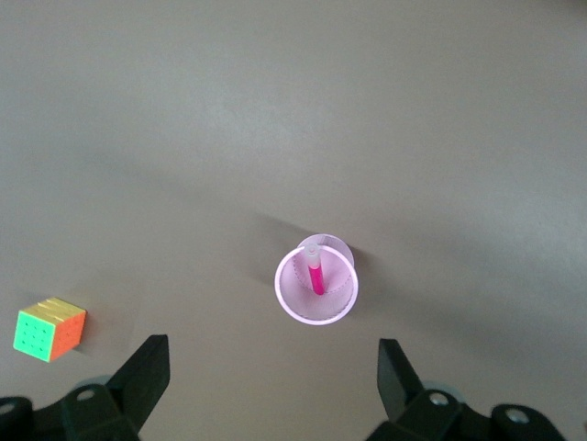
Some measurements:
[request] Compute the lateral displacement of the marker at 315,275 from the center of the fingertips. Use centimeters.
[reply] Laterally, the marker at 315,275 lies away from the gripper tips by 3.1 centimeters right.
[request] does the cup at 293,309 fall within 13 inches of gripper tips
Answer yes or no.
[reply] yes
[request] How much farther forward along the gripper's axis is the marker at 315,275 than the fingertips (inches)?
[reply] The forward distance from the fingertips along the gripper's pointing direction to the marker at 315,275 is 9.5 inches.
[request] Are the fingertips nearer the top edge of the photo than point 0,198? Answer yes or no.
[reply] No.
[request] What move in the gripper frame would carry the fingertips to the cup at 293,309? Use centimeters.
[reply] In the end effector's own frame, reaching the cup at 293,309 takes a move of 0.6 centimeters right, 5.3 centimeters down and 23.0 centimeters forward.
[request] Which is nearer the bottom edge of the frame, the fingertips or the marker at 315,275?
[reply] The fingertips are nearer the bottom of the frame than the marker at 315,275.
